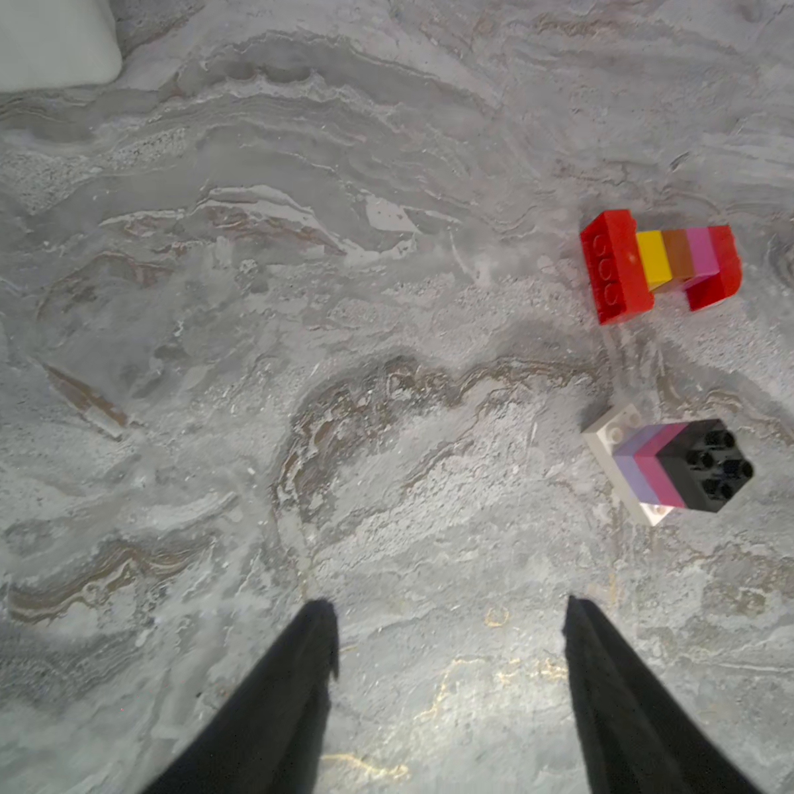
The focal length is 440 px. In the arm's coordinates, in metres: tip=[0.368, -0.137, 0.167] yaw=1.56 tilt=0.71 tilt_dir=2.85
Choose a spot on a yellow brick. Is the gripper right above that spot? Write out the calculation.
Yellow brick: pixel (650, 238)
Spot straight below the gripper: (386, 536)
Offset right in the picture ≈ 0.161 m
Offset up in the picture ≈ 0.172 m
Picture right, in the arm's axes = (cos(yaw), sin(yaw)) = (cos(1.56), sin(1.56)) = (0.011, 1.000)
Picture up, in the arm's axes = (-sin(yaw), cos(yaw)) = (-1.000, 0.011)
Move = offset right * picture right + offset up * picture up = 0.161 * (0.011, 1.000) + 0.172 * (-1.000, 0.011) = (-0.170, 0.163) m
New position = tip + move = (0.368, -0.137) + (-0.170, 0.163) = (0.198, 0.026) m
Distance to move = sqrt((-0.170)^2 + 0.163^2) = 0.236 m
Lined up (within 0.02 m)? 0.236 >= 0.02, so no
